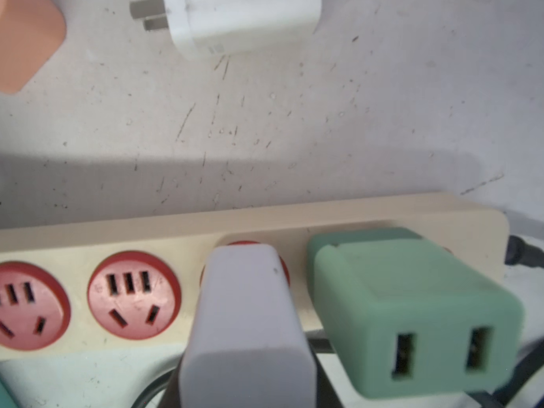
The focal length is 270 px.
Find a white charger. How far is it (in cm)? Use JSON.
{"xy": [224, 14], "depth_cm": 9.6}
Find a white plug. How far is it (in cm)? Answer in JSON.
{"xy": [229, 348], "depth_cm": 6.2}
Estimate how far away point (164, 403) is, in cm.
7.0
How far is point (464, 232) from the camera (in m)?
0.109
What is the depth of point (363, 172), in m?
0.136
